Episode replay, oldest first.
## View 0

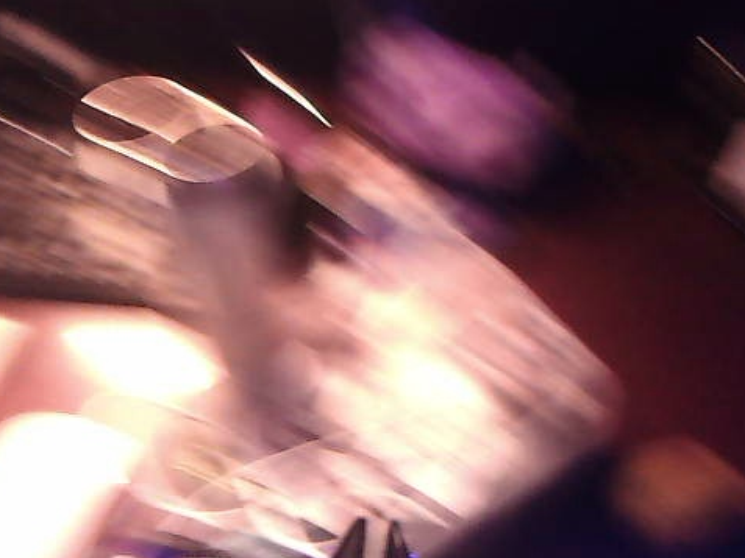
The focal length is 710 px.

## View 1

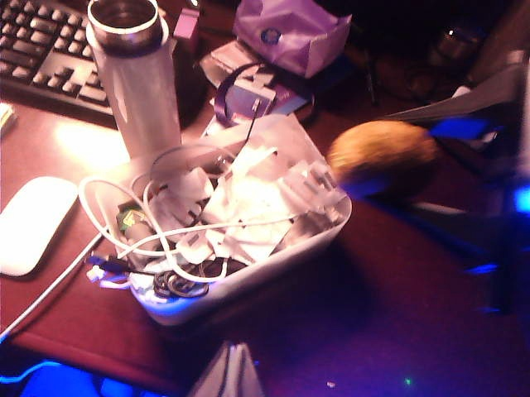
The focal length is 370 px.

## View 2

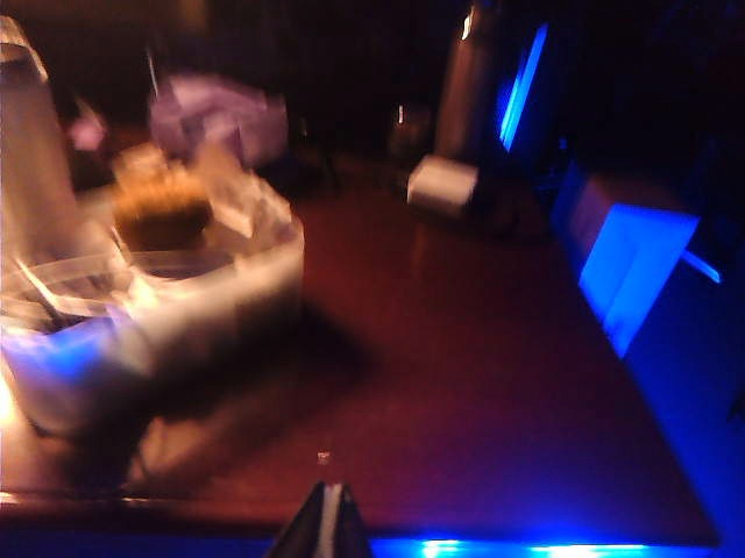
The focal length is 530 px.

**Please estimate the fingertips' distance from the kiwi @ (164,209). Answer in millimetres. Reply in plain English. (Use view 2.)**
About 341 millimetres.

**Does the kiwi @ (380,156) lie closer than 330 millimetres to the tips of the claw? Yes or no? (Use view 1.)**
Yes.

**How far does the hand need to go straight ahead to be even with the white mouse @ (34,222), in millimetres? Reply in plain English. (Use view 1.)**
268 millimetres ahead.

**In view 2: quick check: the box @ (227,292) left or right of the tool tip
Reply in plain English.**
From what I can see, left.

